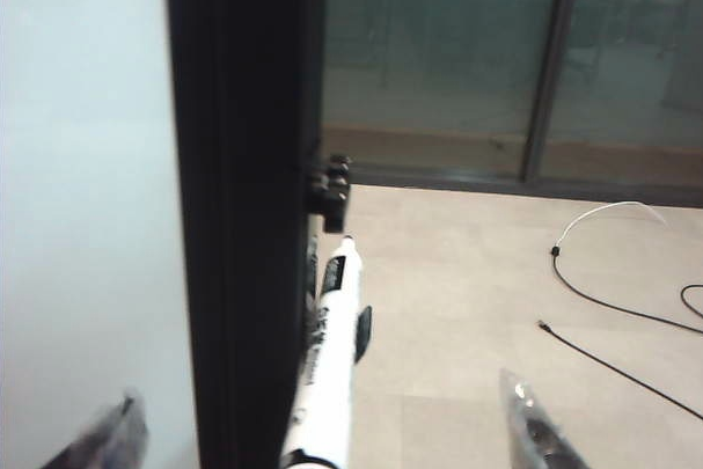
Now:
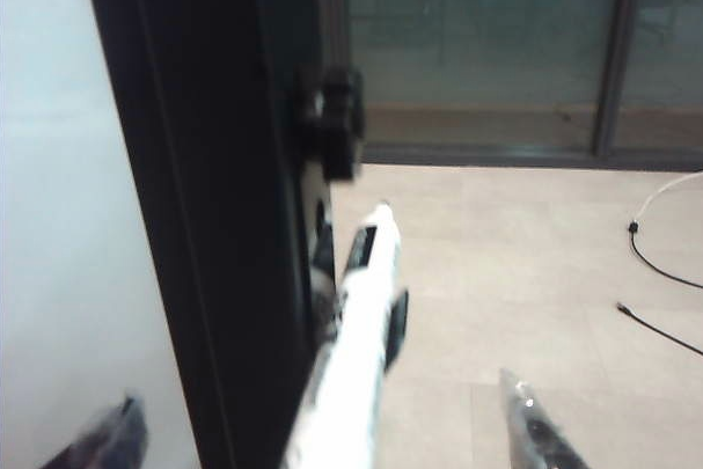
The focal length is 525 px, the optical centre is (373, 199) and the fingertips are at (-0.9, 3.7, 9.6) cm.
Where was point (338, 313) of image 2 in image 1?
[321, 322]
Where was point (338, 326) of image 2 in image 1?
[322, 331]
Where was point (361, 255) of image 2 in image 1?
[335, 279]
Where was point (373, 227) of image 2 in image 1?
[342, 256]
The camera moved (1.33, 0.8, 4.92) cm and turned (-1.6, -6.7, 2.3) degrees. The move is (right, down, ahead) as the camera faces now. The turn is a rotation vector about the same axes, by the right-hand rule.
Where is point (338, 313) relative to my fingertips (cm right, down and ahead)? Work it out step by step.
Same point in image 1: (321, 322)
Lens distortion: small
Corrected for the turn = (321, 322) rotated by (1.6, 6.7, -2.3) degrees = (387, 307)
Disparity in x = 387 - 338 = 49 px
Pixels from centre = 387 - 373 = 14 px
Depth = (focal length * move right - pixels from centre * move ahead) / disparity = (525 * 1.33 - 14 * 4.92) / 49 = (698.25 - 68.88) / 49 = 629.37 / 49 = 12.8 cm
Right of the camera = (x - centre x) * depth / focal length = (338 - 373) * 12.8 / 525 = -0.9 cm
Down from the camera = (y - centre y) * depth / focal length = (313 - 199) * 12.8 / 525 = 2.8 cm
From the fingertips = (right, down, depth) - fingertips = (-0.9, 2.8, 12.8) - (-0.9, 3.7, 9.6) = (0.0, -0.9, 3.2) cm
Is that point where the fingertips would close? no
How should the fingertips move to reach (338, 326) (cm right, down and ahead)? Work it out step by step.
Same point in image 1: (322, 331)
Lens distortion: small
Corrected for the turn = (322, 331) rotated by (1.6, 6.7, -2.3) degrees = (389, 316)
Disparity in x = 389 - 338 = 51 px
Pixels from centre = 389 - 373 = 16 px
Depth = (focal length * move right - pixels from centre * move ahead) / disparity = (525 * 1.33 - 16 * 4.92) / 51 = (698.25 - 78.72) / 51 = 619.53 / 51 = 12.1 cm
Right of the camera = (x - centre x) * depth / focal length = (338 - 373) * 12.1 / 525 = -0.8 cm
Down from the camera = (y - centre y) * depth / focal length = (326 - 199) * 12.1 / 525 = 2.9 cm
From the fingertips = (right, down, depth) - fingertips = (-0.8, 2.9, 12.1) - (-0.9, 3.7, 9.6) = (0.1, -0.8, 2.5) cm
Is that point where the fingertips would close? no
